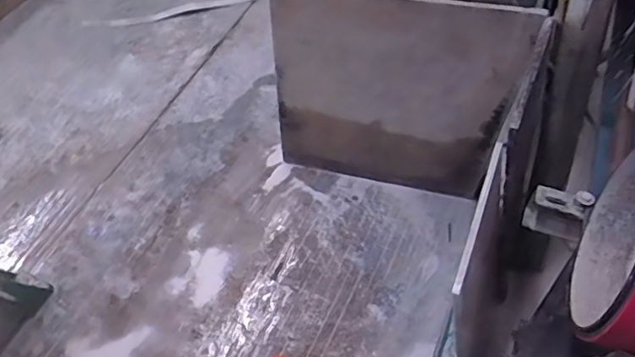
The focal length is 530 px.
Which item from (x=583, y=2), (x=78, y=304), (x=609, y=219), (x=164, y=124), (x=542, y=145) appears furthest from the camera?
(x=164, y=124)

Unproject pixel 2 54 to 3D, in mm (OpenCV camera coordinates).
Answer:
(-1190, -469, 1940)

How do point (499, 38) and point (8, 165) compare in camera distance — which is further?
point (8, 165)

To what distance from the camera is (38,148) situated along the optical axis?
1.58m

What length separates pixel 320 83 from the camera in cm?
125.2

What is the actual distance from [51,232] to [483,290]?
1.15 meters

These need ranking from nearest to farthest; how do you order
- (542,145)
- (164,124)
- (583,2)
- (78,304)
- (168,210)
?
1. (583,2)
2. (542,145)
3. (78,304)
4. (168,210)
5. (164,124)

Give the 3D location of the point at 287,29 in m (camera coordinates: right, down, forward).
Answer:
(-0.068, -0.327, 1.159)

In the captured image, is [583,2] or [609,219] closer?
[609,219]

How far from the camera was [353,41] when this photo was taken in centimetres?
111.4

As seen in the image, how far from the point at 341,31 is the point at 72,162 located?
893mm

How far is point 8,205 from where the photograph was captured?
1.50m

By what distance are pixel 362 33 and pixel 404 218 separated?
1.782ft

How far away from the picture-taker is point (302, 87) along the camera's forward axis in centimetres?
128.5

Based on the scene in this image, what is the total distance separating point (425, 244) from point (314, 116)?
0.45 m

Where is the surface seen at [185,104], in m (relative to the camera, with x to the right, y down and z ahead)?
(-0.442, -0.249, 1.746)

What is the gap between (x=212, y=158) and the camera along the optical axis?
1.58 m

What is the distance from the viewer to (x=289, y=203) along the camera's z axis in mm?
1489

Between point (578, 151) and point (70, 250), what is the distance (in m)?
1.26

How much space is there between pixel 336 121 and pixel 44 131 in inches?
37.19

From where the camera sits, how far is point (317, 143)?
4.734 feet

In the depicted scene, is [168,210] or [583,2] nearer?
[583,2]

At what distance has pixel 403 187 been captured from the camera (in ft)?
4.92
